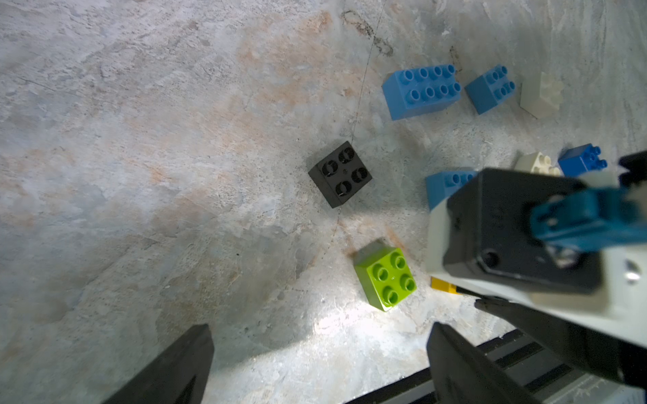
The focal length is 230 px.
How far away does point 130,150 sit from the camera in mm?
138

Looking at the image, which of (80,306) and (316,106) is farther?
(316,106)

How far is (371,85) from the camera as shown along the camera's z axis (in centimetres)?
20.4

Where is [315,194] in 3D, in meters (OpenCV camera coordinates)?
(-0.006, -0.005, 0.172)

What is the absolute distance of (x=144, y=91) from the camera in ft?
0.476

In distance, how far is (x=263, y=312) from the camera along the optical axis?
0.149 meters

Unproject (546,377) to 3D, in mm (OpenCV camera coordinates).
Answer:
(215, 159, 222)

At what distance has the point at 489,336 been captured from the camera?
207 mm

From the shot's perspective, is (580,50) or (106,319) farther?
(580,50)

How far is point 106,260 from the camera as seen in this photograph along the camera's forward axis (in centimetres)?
12.6

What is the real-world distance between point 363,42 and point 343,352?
239mm

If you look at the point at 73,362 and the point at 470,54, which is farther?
the point at 470,54

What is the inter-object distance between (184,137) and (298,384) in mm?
170

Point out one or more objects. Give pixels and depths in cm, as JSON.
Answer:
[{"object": "square blue brick", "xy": [491, 89], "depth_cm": 22.7}, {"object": "loose black brick", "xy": [341, 172], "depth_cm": 16.0}, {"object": "lime green brick", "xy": [384, 275], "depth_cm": 15.8}, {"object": "white brick", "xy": [541, 94], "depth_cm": 25.3}, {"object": "long blue brick", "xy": [421, 91], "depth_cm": 19.6}]

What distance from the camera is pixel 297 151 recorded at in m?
0.172

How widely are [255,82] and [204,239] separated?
0.363 feet

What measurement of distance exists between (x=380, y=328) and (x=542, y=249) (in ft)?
0.412

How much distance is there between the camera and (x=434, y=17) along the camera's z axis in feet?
0.795
